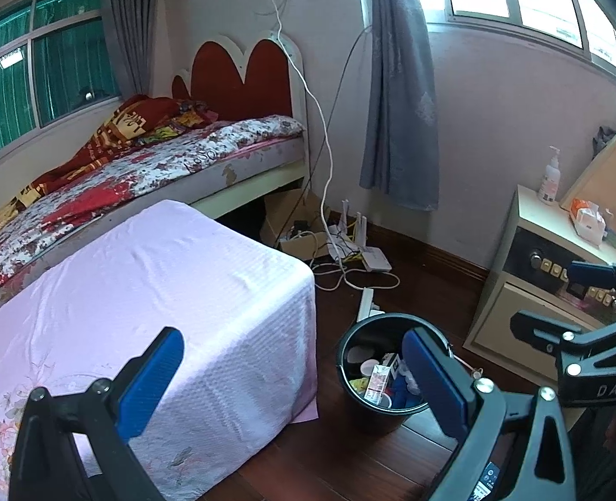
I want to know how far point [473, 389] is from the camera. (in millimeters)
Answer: Roughly 68 mm.
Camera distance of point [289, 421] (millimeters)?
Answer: Around 544 mm.
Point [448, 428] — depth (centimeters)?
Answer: Its depth is about 6.5 cm.
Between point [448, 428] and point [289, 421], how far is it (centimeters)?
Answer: Just about 60.3 cm.
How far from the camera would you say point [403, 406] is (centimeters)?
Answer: It's 49.7 cm away.
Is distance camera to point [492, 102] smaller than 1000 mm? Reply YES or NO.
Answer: YES.
